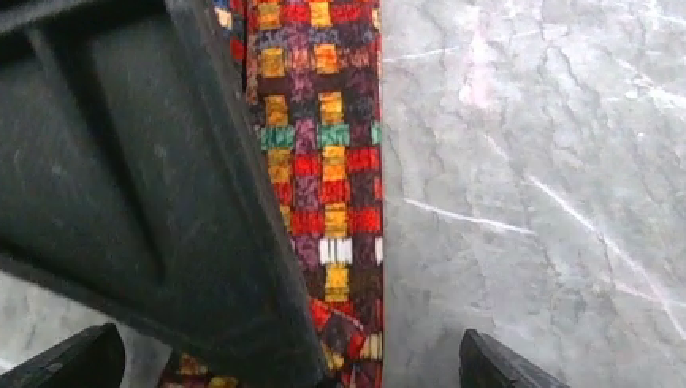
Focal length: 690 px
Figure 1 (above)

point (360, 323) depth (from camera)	154 mm
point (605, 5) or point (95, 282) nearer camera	point (95, 282)
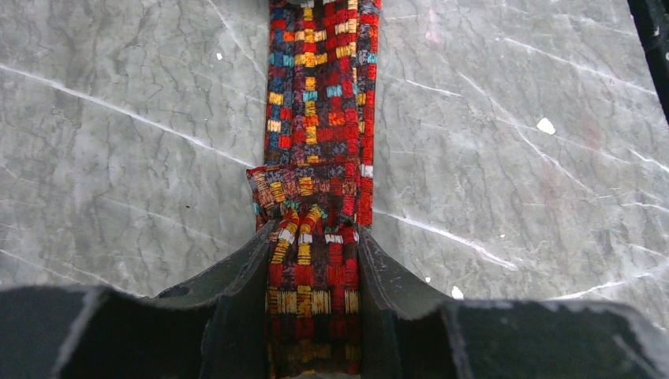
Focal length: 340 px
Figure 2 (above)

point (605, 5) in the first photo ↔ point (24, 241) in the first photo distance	159 mm
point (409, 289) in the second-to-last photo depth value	161 mm
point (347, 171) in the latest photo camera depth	153 mm
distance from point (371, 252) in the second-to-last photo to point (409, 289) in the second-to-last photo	12 mm
